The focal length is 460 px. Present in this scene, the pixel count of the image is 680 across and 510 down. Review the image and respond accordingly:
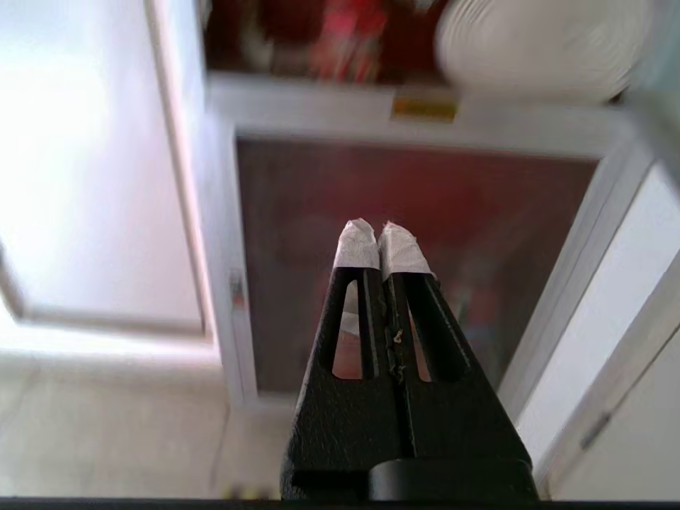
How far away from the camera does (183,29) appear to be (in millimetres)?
612

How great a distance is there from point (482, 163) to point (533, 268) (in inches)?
9.57

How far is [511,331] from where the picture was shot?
937 millimetres

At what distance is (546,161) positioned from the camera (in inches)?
27.47

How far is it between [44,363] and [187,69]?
1162 millimetres

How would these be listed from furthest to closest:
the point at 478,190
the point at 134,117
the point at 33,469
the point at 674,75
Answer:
the point at 33,469
the point at 134,117
the point at 478,190
the point at 674,75

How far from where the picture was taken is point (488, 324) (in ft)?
3.050

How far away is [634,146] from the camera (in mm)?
667

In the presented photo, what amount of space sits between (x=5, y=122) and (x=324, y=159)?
0.723 meters

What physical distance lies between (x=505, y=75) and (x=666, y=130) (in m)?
0.215

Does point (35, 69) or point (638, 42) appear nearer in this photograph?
point (638, 42)

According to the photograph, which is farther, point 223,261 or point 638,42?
point 223,261

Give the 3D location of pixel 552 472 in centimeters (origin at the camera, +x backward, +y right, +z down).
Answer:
(-99.9, 46.3, 47.3)

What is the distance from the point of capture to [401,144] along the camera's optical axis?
27.45 inches

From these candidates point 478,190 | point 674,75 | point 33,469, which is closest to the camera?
point 674,75

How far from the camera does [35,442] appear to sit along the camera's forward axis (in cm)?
123.1

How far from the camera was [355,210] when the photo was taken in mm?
780

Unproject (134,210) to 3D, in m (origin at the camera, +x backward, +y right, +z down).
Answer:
(-1.070, -0.471, -0.104)

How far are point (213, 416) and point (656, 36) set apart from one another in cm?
128.0

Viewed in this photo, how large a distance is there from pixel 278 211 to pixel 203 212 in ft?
0.420

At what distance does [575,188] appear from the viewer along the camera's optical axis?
0.722 meters

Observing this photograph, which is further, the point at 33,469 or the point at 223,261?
the point at 33,469

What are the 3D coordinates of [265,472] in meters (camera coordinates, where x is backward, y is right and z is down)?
(-1.205, -0.193, 0.566)
